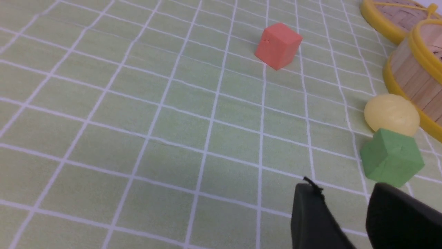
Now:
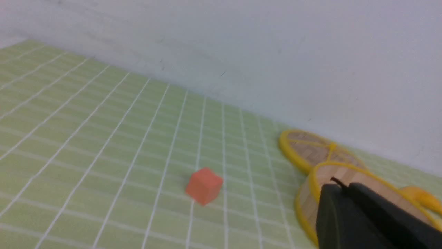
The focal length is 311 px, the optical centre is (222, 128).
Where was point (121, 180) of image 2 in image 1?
[182, 39]
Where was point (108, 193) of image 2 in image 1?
[170, 50]
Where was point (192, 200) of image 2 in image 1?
[264, 64]
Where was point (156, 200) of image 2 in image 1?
[223, 61]
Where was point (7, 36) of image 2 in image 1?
out of view
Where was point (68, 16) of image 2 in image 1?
out of view
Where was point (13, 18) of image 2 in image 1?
out of view
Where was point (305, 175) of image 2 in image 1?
[396, 43]
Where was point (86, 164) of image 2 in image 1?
[141, 19]
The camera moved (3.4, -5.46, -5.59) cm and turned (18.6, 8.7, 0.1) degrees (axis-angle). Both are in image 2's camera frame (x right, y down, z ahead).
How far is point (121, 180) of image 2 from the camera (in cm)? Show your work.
In image 1: (182, 39)
Lens distortion: small
With the camera's turn undone = (182, 39) rotated by (-18.6, -8.7, -0.1) degrees = (135, 141)
Disparity in y = 141 - 180 = -39 px
Pixels from centre = 141 - 128 = 13 px
Depth = (focal length × move down - pixels from centre × move ahead) / disparity = (311 × (-5.46) - 13 × (-5.59)) / (-39) = (-1698.06 - (-72.67)) / (-39) = -1625.39 / (-39) = 41.7 cm
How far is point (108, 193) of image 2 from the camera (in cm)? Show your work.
In image 1: (170, 50)
Lens distortion: small
With the camera's turn undone = (170, 50) rotated by (-18.6, -8.7, -0.1) degrees = (122, 152)
Disparity in y = 152 - 193 = -41 px
Pixels from centre = 152 - 128 = 24 px
Depth = (focal length × move down - pixels from centre × move ahead) / disparity = (311 × (-5.46) - 24 × (-5.59)) / (-41) = (-1698.06 - (-134.16)) / (-41) = -1563.9 / (-41) = 38.1 cm
